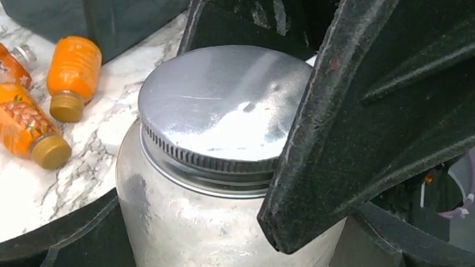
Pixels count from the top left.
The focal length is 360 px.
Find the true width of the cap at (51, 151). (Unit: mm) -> 38 mm
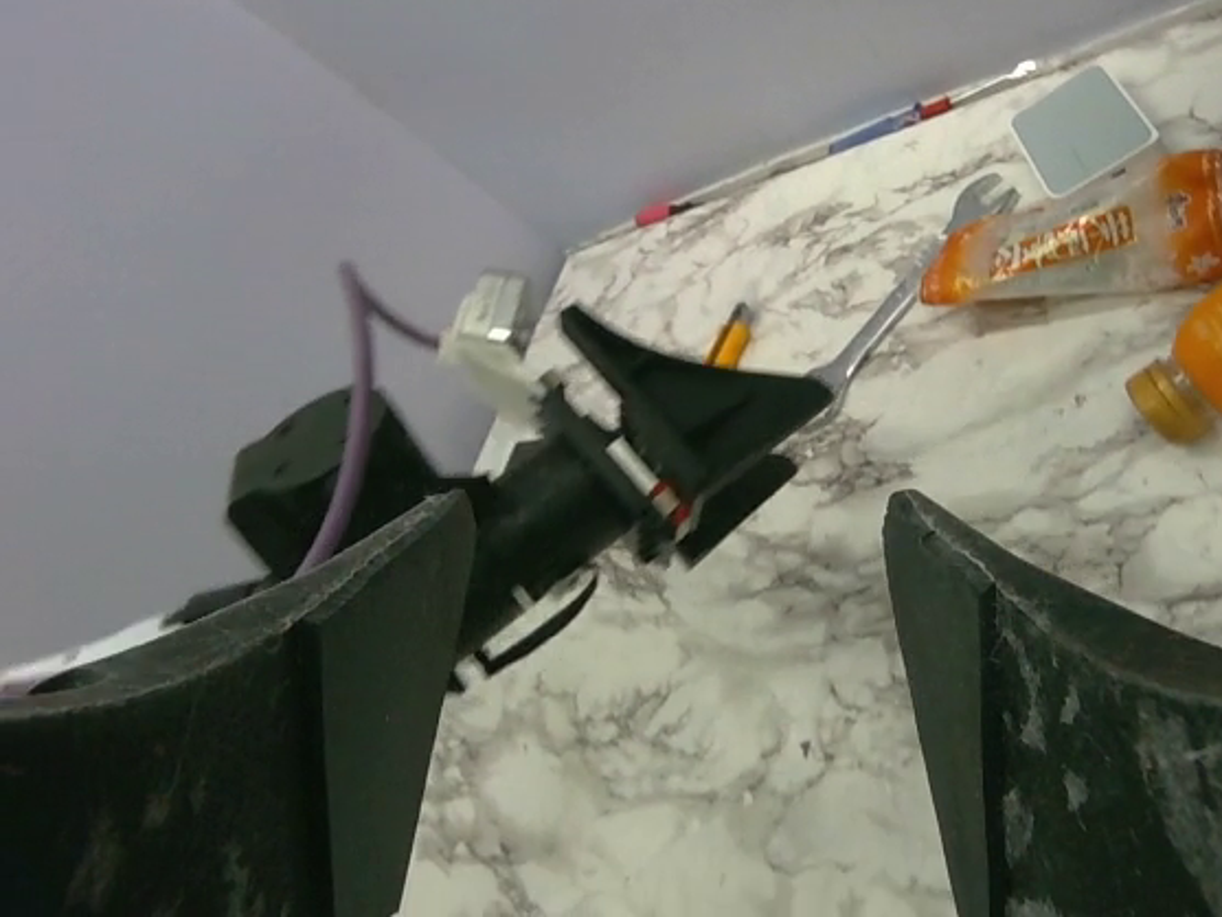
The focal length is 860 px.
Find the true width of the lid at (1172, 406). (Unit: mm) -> 23 mm
